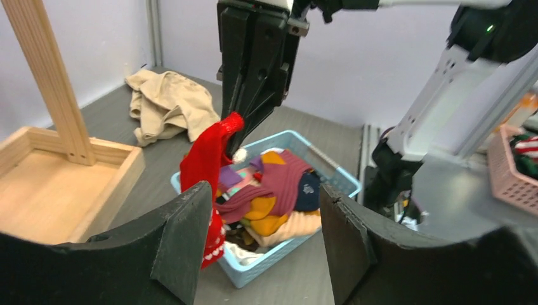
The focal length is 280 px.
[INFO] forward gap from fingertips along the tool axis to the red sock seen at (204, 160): 0.062 metres
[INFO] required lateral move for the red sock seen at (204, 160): left
